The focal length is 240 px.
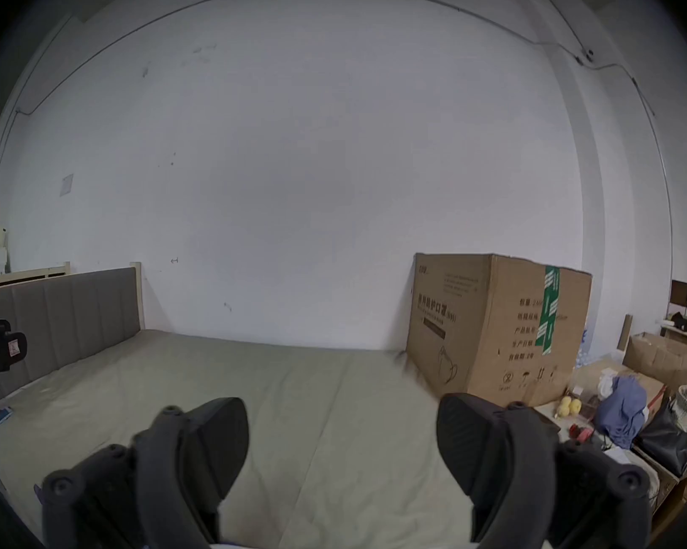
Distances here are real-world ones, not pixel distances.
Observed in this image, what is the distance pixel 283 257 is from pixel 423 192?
767 millimetres

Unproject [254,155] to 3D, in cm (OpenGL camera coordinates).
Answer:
(-44.4, 60.5, -107.1)

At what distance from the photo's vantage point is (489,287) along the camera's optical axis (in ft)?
1.81

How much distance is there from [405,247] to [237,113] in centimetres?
115.9

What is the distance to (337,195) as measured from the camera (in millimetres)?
1114

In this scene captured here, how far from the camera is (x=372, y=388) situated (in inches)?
30.44

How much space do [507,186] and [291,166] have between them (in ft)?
4.01

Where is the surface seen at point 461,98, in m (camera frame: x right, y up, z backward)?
(0.704, 1.079, -1.095)

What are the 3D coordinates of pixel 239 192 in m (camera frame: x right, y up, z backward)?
(-0.513, 0.413, -1.082)

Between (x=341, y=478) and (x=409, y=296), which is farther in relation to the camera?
(x=409, y=296)

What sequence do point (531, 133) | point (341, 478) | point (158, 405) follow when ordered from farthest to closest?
point (531, 133) → point (158, 405) → point (341, 478)

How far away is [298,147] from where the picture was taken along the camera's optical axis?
1082mm

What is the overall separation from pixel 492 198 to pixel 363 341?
42.30 inches

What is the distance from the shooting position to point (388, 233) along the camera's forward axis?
1.14 meters

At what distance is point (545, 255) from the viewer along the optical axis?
3.956ft

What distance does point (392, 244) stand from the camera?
1.15m

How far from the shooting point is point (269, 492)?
1.038ft

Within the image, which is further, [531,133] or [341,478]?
[531,133]

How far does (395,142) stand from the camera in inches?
43.52

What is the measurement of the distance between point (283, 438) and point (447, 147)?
145.5 cm

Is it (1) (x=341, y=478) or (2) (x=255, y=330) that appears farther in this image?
(2) (x=255, y=330)

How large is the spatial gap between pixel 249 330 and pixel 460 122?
1.63m

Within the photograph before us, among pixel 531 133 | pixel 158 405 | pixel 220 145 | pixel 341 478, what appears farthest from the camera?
pixel 531 133
